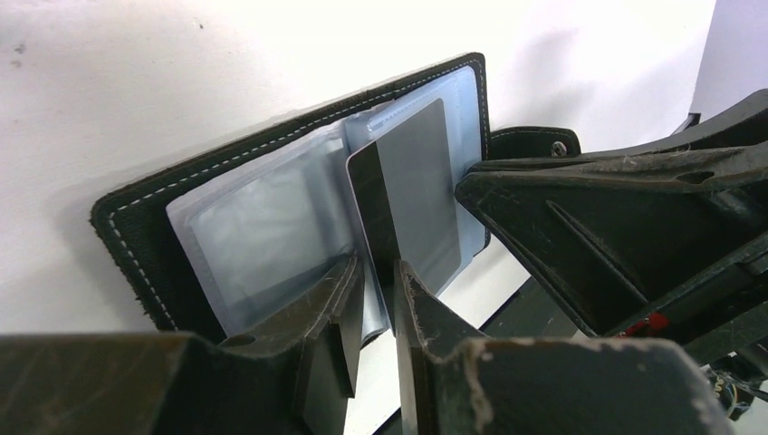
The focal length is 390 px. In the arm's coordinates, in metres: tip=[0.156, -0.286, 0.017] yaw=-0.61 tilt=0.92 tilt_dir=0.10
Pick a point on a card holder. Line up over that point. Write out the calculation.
Card holder: at (129, 217)
Spot straight below the gripper: (376, 265)
Error right in the picture ≈ -0.075 m
Error up in the picture ≈ 0.036 m
Picture right, in the arm's axes = (cos(yaw), sin(yaw)) = (cos(-0.61), sin(-0.61)) = (0.820, -0.573)
Picture up, in the arm's axes = (-sin(yaw), cos(yaw)) = (0.573, 0.820)
Move = error right × picture right + error up × picture up = -0.075 × (0.820, -0.573) + 0.036 × (0.573, 0.820) = (-0.041, 0.072) m
Goal = tip + move = (0.156, -0.286) + (-0.041, 0.072) = (0.115, -0.214) m
Length of the move = √((-0.041)² + 0.072²) = 0.083 m
Lined up already (within 0.02 m)? 0.083 ≥ 0.02, so no
